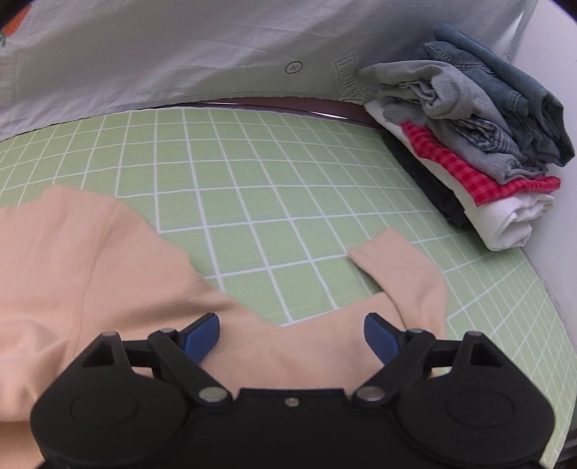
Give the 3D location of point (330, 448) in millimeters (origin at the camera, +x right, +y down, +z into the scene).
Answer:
(7, 37, 40)

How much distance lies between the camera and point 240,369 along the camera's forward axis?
138mm

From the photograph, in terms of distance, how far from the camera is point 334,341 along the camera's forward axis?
0.173 meters

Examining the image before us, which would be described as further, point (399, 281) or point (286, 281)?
point (399, 281)

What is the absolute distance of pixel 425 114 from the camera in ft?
1.027

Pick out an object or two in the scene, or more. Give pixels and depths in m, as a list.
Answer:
- green grid mat [253, 180]: 0.259 m
- peach long-sleeved garment [108, 289]: 0.144 m
- pale printed sheet [180, 47]: 0.254 m

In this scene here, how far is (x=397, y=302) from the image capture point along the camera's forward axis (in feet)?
0.689

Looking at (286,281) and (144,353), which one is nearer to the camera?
(144,353)

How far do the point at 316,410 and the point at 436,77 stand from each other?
0.328 metres

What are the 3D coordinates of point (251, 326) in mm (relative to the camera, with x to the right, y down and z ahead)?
(-27, 48, 163)

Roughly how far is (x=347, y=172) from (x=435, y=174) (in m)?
0.131

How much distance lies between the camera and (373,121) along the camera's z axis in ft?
1.590

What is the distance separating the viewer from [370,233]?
0.265 metres

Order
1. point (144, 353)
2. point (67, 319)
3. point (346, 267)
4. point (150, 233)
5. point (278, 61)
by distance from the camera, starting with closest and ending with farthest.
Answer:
point (144, 353), point (67, 319), point (150, 233), point (346, 267), point (278, 61)

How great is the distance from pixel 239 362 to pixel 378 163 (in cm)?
34.9

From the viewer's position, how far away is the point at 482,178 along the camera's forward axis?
0.251 metres

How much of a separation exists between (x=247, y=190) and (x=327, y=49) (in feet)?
0.866

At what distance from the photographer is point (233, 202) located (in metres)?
0.232
